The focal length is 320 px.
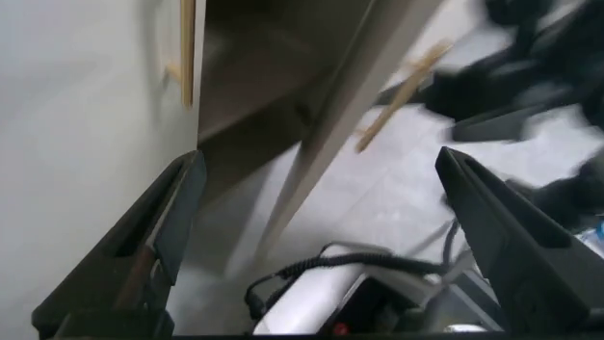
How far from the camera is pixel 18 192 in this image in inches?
10.41

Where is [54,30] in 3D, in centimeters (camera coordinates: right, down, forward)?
(-15.8, -8.9, 19.6)

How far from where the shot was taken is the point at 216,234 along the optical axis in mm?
771

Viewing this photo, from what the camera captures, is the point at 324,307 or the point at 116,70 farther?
the point at 324,307

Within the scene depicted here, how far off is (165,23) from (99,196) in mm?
219

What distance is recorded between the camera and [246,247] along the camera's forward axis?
0.783 meters

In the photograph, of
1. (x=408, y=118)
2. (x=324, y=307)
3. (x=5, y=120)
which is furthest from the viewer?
(x=408, y=118)

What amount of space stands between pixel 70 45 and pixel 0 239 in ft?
0.691

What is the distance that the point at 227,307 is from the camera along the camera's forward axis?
2.294ft

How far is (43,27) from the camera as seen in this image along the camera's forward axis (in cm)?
19.1

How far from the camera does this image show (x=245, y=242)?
31.05 inches

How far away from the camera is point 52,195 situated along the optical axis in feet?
0.978

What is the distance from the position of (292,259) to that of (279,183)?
0.221 m

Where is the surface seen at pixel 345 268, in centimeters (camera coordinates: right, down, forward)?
(8.7, 19.9, 62.9)

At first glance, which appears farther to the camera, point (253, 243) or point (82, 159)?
point (253, 243)

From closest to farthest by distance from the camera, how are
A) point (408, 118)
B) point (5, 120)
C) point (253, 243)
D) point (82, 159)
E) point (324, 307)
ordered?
point (5, 120) < point (82, 159) < point (324, 307) < point (253, 243) < point (408, 118)

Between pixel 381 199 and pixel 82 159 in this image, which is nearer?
pixel 82 159

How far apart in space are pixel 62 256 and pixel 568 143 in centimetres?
196.1

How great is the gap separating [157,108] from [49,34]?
13.3cm

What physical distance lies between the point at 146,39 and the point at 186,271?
583 mm

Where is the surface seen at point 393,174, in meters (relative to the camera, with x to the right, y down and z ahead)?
(0.322, 0.017, 1.104)

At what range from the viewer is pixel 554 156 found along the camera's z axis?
1.407 meters

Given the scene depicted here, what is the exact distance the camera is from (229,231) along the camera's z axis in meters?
0.786
